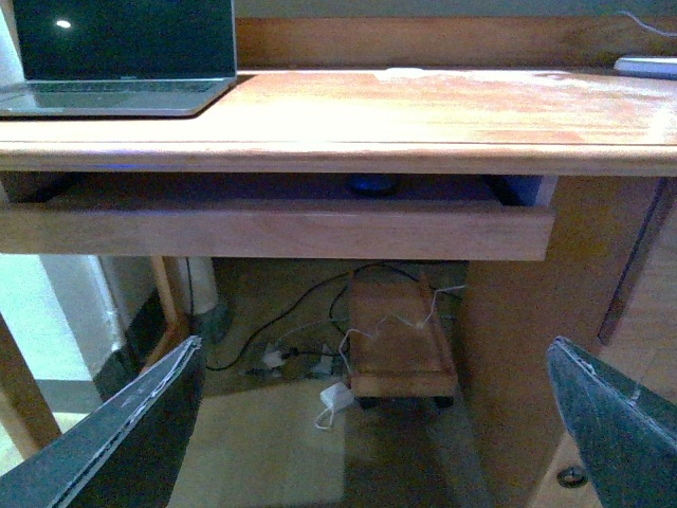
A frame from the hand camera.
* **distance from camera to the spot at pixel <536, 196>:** 0.372 m
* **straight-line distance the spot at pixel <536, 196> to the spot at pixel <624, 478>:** 0.333 m
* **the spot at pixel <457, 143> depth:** 0.349 m
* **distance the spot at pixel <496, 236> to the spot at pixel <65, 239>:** 0.402 m
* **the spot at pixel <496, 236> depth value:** 0.376 m
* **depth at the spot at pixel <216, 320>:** 1.093 m
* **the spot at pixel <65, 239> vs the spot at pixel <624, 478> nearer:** the spot at pixel <624, 478>
